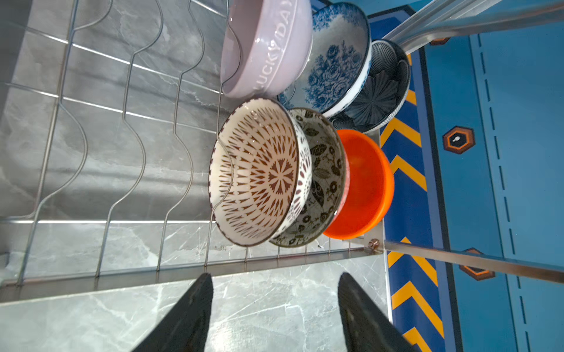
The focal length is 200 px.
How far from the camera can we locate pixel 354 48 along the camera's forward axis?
0.758ft

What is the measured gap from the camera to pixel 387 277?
381 millimetres

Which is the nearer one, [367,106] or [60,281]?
[60,281]

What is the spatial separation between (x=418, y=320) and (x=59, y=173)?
0.591 m

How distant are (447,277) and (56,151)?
1.863ft

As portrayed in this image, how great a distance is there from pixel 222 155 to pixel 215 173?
0.062 feet

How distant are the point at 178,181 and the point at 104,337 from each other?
0.139 meters

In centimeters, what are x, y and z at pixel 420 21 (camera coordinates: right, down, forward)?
(27.6, -26.8, 37.7)

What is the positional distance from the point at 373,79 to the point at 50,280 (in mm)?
411

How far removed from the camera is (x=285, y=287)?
10.41 inches

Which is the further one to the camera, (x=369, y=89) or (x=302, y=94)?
(x=369, y=89)

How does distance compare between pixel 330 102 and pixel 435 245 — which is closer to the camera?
pixel 330 102

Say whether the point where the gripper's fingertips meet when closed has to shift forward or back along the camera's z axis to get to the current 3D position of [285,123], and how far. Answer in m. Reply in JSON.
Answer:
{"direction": "forward", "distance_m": 0.065}

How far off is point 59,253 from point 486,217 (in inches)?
21.29

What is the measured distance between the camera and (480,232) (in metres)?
0.325

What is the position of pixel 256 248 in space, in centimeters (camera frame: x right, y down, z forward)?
(-2.4, 9.0, 25.1)

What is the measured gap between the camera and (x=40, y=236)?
0.159 metres

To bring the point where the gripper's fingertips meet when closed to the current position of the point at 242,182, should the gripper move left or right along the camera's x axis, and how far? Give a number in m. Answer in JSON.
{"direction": "left", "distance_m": 0.035}

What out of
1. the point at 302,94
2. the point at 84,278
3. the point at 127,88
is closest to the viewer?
the point at 84,278

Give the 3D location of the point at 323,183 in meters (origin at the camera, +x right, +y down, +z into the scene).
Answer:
(0.050, 0.011, 0.208)

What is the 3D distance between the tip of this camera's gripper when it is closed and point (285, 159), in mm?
108

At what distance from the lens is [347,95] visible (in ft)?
0.646

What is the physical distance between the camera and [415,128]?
410 mm

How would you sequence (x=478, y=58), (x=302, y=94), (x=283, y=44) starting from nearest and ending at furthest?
1. (x=283, y=44)
2. (x=302, y=94)
3. (x=478, y=58)

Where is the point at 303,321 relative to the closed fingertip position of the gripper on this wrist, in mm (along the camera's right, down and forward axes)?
(37, 142, 177)

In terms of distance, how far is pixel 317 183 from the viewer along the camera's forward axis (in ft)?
0.703

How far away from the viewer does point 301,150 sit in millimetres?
131
